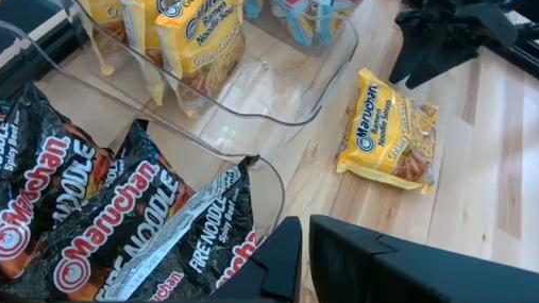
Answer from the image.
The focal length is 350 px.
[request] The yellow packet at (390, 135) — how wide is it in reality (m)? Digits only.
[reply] 0.108
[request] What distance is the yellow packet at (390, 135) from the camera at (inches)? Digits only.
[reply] 16.3
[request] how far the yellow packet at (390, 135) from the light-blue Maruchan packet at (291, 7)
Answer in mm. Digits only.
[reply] 209
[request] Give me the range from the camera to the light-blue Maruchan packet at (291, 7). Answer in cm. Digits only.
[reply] 44.6
